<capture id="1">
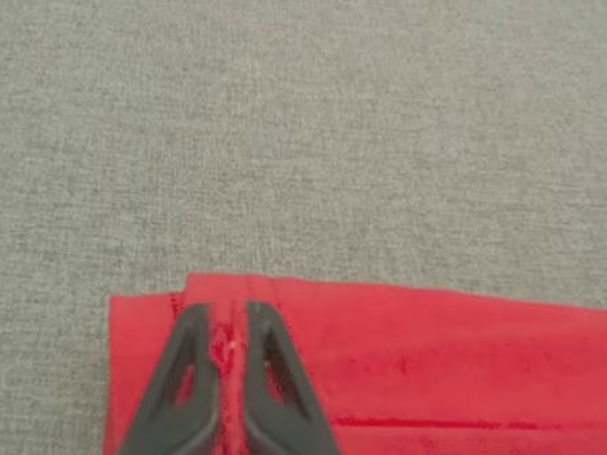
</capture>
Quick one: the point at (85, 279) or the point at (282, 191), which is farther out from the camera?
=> The point at (282, 191).
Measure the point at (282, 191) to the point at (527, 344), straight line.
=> 7.3 cm.
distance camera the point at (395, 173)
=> 19.7 cm.
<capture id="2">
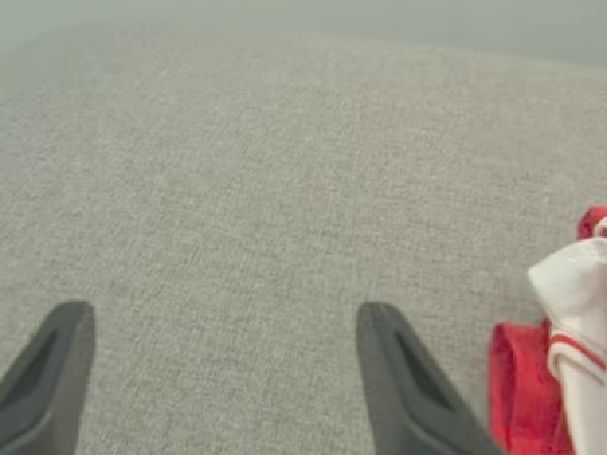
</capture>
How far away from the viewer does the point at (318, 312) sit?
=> 22.7 cm.
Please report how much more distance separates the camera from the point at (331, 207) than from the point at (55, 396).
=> 19.5 cm.
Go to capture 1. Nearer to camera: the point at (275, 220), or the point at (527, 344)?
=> The point at (527, 344).
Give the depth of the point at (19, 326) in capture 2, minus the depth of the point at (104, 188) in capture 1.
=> 4.1 cm.
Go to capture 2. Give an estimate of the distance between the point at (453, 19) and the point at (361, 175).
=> 52.1 cm.
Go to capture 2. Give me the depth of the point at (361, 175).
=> 29.8 cm.
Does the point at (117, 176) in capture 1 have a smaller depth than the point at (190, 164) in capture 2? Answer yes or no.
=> Yes.
